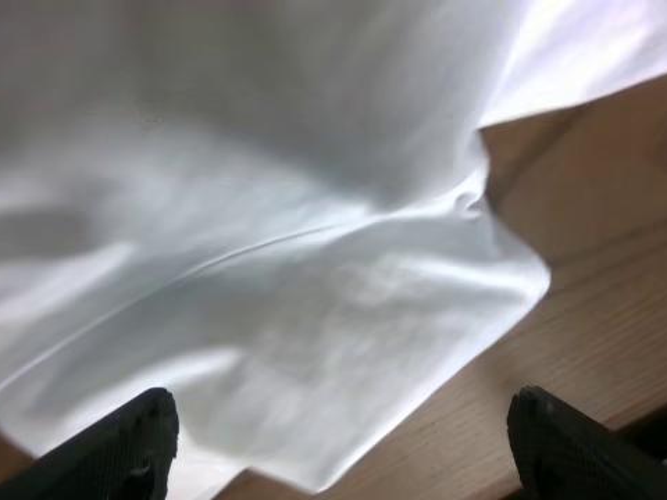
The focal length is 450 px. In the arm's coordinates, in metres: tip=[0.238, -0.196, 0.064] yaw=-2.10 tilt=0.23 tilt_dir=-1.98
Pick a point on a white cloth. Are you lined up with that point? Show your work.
White cloth: pixel (198, 227)
Spot straight below the gripper: (298, 270)
Error right in the picture ≈ -0.032 m
Error up in the picture ≈ 0.016 m
Picture right, in the arm's axes = (cos(yaw), sin(yaw)) = (cos(-2.10), sin(-2.10)) = (-0.505, -0.863)
Picture up, in the arm's axes = (-sin(yaw), cos(yaw)) = (0.863, -0.505)
Move = error right × picture right + error up × picture up = -0.032 × (-0.505, -0.863) + 0.016 × (0.863, -0.505) = (0.030, 0.020) m
New position = tip + move = (0.238, -0.196) + (0.030, 0.020) = (0.268, -0.176) m
Distance to move = √(0.030² + 0.020²) = 0.036 m
Lined up (within 0.02 m)? 0.036 ≥ 0.02, so no
